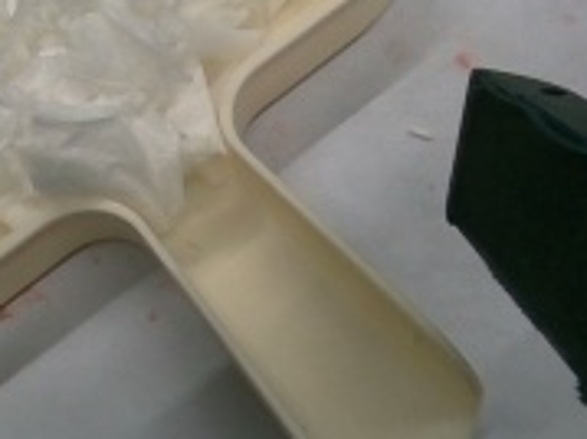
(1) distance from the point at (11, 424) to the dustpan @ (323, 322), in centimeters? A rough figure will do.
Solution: 6
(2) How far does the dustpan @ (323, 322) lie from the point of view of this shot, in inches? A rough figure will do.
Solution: 5
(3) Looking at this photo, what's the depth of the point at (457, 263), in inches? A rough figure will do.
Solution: 5
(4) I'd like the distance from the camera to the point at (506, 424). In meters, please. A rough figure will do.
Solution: 0.13
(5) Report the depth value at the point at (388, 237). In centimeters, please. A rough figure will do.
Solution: 14
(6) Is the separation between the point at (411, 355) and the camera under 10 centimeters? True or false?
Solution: false
